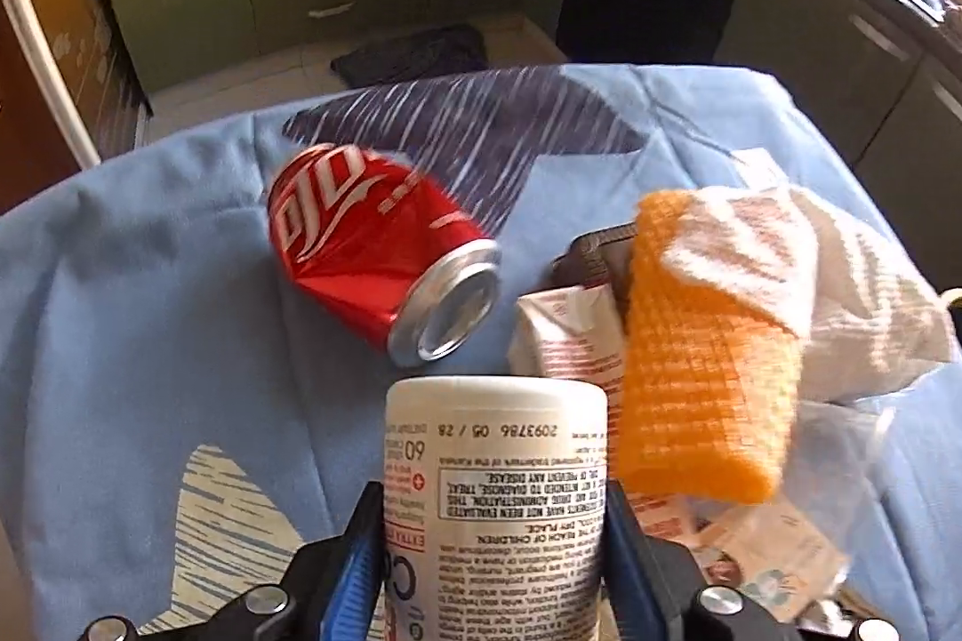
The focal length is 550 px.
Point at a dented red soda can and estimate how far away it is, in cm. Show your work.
Pixel: (377, 253)
Endpoints: (329, 311), (434, 179)
Size in pixels = √((434 − 329)² + (311 − 179)²) = 169 px
Physical size ≈ 7.5 cm
Distance = focal length × physical size / size in pixels = 550 × 7.5 / 169 = 24.4 cm
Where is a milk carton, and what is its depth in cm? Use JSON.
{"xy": [571, 340], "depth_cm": 20.8}
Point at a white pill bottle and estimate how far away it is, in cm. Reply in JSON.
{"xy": [497, 535], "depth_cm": 9.2}
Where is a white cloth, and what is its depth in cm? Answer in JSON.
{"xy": [853, 280], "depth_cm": 19.6}
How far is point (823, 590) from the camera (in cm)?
18.5
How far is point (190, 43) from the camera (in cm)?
124.6
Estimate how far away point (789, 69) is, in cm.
78.8
